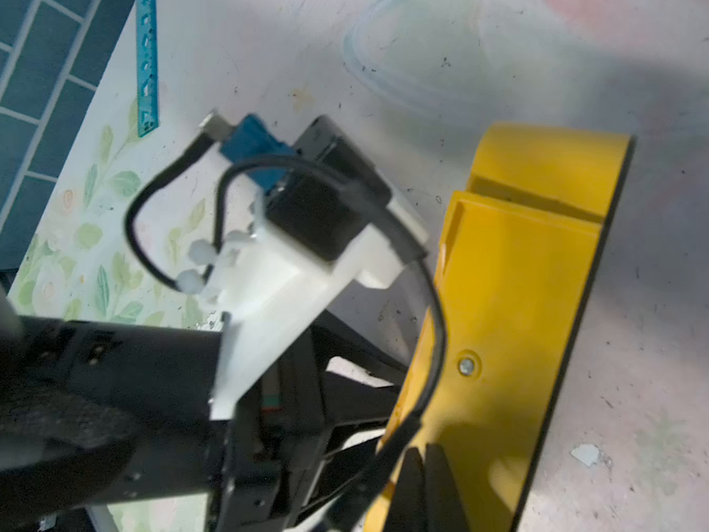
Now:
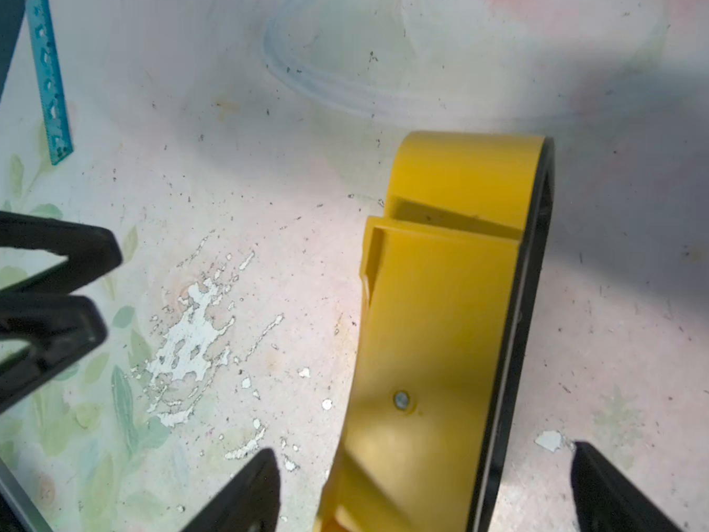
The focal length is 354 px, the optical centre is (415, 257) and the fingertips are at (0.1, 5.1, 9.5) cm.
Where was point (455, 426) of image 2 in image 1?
[519, 396]
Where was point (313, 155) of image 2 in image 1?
[378, 148]
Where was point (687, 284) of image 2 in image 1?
out of view
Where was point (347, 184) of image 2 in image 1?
[407, 178]
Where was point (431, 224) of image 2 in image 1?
[513, 202]
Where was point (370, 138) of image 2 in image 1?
[434, 137]
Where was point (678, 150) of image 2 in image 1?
out of view
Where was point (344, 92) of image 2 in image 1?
[414, 93]
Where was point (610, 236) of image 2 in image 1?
[671, 255]
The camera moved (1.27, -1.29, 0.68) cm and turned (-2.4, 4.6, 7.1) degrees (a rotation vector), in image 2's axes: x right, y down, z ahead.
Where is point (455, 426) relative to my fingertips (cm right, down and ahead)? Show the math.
Same point in image 1: (519, 396)
Lens distortion: small
Corrected for the turn = (519, 396) rotated by (2.4, -4.6, -7.1) degrees = (502, 365)
Parallax in y = 365 - 426 = -61 px
Pixels from centre = 365 - 257 = 108 px
Depth = (focal length * move down - pixels from centre * move ahead) / parallax = (354 * (-1.29) - 108 * 0.68) / (-61) = (-456.66 - 73.44) / (-61) = -530.1 / (-61) = 8.7 cm
Right of the camera ≈ 1.0 cm
Down from the camera ≈ 3.9 cm
Offset = (right, down, depth) - fingertips = (1.0, 3.9, 8.7) - (0.1, 5.1, 9.5) = (0.9, -1.2, -0.8) cm
Between the fingers? maybe
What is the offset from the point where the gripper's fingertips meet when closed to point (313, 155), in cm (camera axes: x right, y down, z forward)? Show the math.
Same point in image 1: (378, 148)
Lens distortion: small
Corrected for the turn = (378, 148) rotated by (2.4, -4.6, -7.1) degrees = (334, 137)
Parallax in x = 334 - 313 = 21 px
Pixels from centre = 334 - 415 = -81 px
Depth = (focal length * move right - pixels from centre * move ahead) / parallax = (354 * 1.27 - (-81) * 0.68) / 21 = (449.58 - (-55.08)) / 21 = 504.66 / 21 = 24.0 cm
Right of the camera ≈ -6.9 cm
Down from the camera ≈ -6.5 cm
Offset = (right, down, depth) - fingertips = (-6.9, -6.5, 24.0) - (0.1, 5.1, 9.5) = (-7.0, -11.6, 14.5) cm
Between the fingers? no
